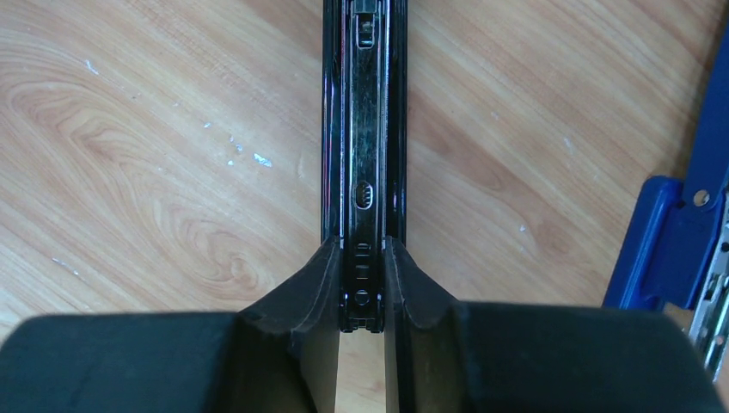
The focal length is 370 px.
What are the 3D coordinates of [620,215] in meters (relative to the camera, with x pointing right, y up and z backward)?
(0.112, -0.005, -0.158)

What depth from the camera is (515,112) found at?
15.2 centimetres

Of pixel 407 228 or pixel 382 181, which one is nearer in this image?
pixel 382 181

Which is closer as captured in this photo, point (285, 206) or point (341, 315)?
point (341, 315)

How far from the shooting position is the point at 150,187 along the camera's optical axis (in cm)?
15.9

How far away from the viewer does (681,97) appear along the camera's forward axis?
15.0cm

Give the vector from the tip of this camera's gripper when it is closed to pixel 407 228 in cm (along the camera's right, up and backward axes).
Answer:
(2.6, 0.8, -1.1)

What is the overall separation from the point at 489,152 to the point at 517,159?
1.3 cm

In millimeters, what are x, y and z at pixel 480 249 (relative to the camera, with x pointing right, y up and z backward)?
(53, -19, -161)

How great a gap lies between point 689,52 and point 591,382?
180mm

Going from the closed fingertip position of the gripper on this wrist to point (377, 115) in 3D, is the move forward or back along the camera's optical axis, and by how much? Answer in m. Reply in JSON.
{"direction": "back", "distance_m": 0.022}

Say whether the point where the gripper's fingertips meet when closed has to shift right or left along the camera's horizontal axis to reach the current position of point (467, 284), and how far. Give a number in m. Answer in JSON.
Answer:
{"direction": "right", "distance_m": 0.053}

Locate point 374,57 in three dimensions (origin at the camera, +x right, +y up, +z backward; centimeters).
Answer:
(0.5, 5.0, -12.6)

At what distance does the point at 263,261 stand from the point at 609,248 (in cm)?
15.3

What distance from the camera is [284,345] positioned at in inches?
2.29

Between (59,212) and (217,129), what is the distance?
0.266 feet

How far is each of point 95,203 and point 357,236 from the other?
0.119 meters

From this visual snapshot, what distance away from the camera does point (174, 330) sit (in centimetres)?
3.4

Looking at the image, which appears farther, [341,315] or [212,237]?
[212,237]

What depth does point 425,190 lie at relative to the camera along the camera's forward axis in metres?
0.158

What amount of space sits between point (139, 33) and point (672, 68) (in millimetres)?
217

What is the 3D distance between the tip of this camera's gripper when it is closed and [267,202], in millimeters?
40

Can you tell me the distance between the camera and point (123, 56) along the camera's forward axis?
150 millimetres

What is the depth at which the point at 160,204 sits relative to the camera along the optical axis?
0.160 meters

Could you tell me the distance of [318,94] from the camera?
152 millimetres
